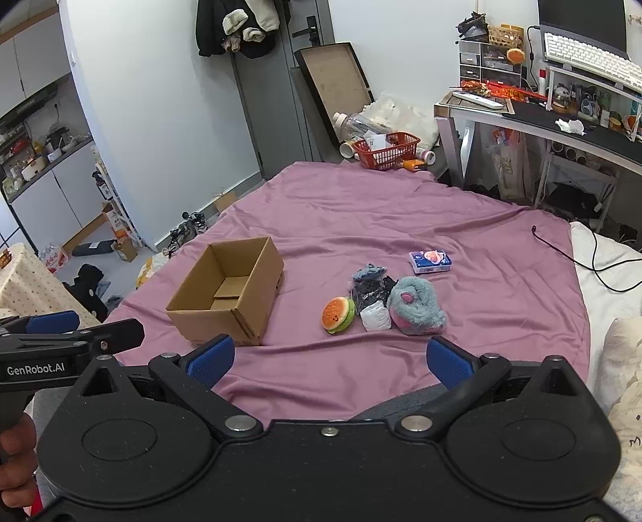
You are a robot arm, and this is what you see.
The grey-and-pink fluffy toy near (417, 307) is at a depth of 42.4 cm.
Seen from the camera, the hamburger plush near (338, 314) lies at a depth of 45.8 cm.
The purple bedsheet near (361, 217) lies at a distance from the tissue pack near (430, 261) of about 23.2 cm.
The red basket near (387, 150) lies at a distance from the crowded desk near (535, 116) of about 45.5 cm.
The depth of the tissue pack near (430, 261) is 52.5 cm.
